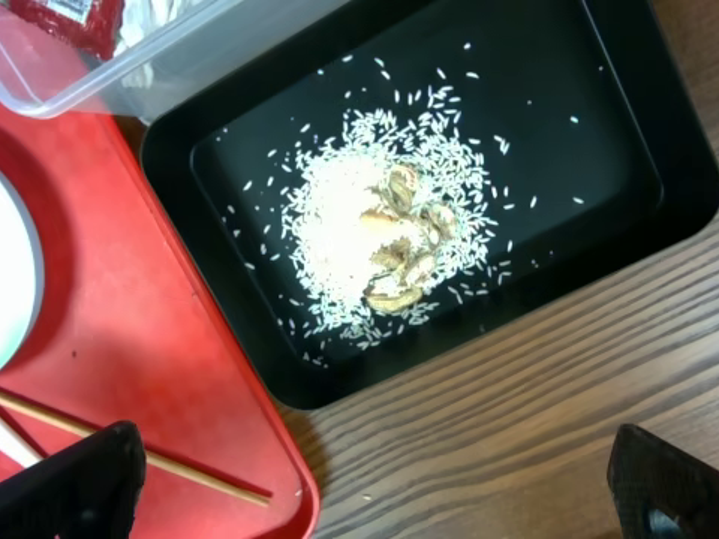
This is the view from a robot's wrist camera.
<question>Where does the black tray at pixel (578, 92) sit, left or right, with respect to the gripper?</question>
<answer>Right.</answer>
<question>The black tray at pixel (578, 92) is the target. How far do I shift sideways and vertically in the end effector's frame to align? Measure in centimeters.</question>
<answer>11.3 cm to the right / 4.8 cm up.</answer>
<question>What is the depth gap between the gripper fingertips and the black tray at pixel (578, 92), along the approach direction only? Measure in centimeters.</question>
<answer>Approximately 22.0 cm.</answer>
